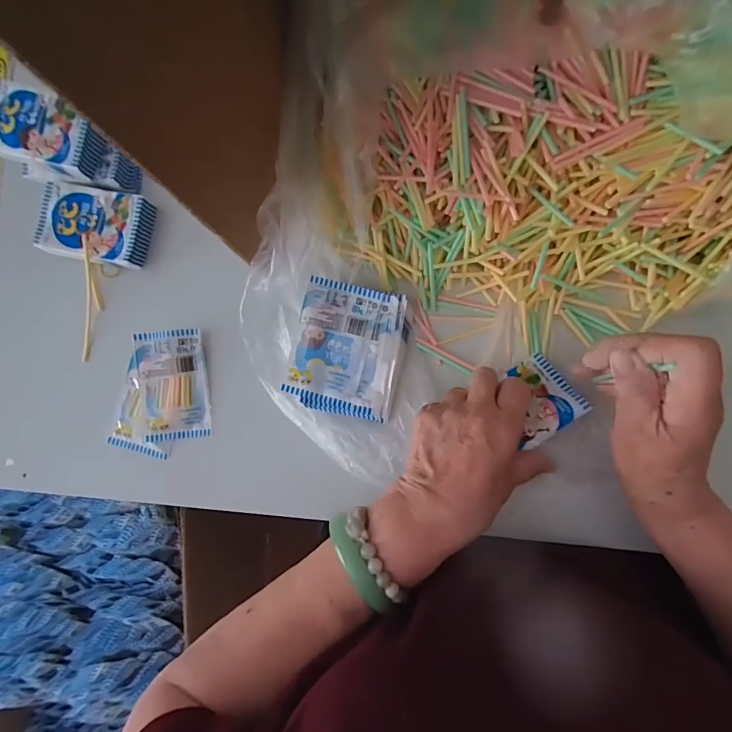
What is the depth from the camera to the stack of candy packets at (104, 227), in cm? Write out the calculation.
Edge pixels: (38, 216), (152, 236)
Actual size across the view ≈ 11.7 cm
Size in pixels = √((152 - 38)² + (236 - 216)²) = 116 px
Focal length ≈ 430 px
Depth = focal length × actual size / size in pixels = 430 × 11.7 / 116 = 43.4 cm
